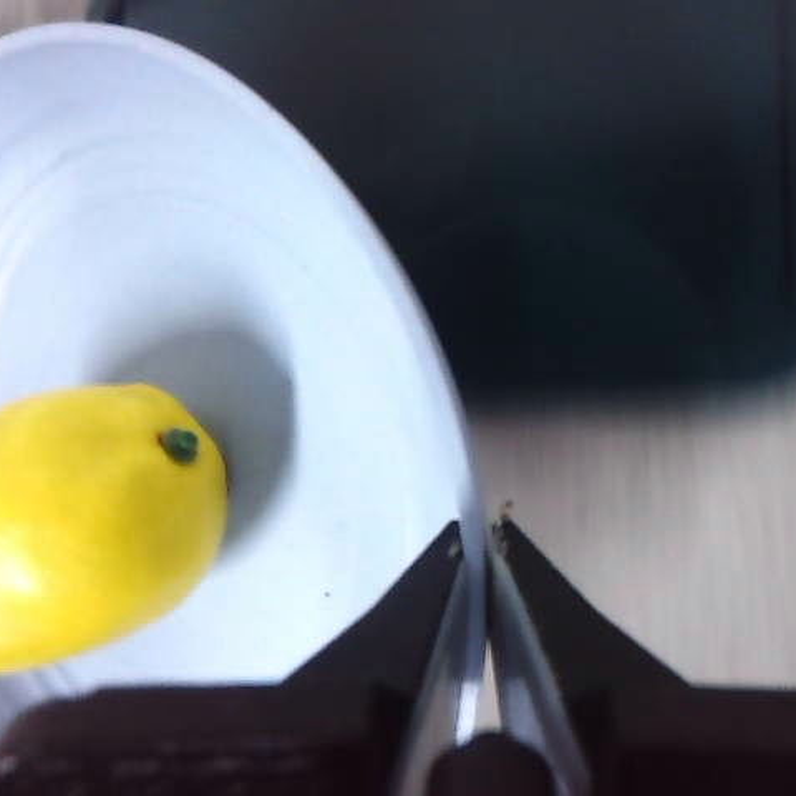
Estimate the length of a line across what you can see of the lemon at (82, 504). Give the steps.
Actual size: about 5.7 cm
Edge pixels: (82, 388), (82, 649)
Size in the image = 649 - 388 = 261 px
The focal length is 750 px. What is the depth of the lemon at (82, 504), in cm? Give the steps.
Distance = focal length * actual size / size in the image = 750 * 5.7 / 261 = 16.4 cm
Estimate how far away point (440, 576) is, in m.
0.11
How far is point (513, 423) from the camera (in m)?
0.23
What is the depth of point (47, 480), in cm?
15.3
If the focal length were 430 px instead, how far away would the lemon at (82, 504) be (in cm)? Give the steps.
Distance = focal length * actual size / size in the image = 430 * 5.7 / 261 = 9.4 cm
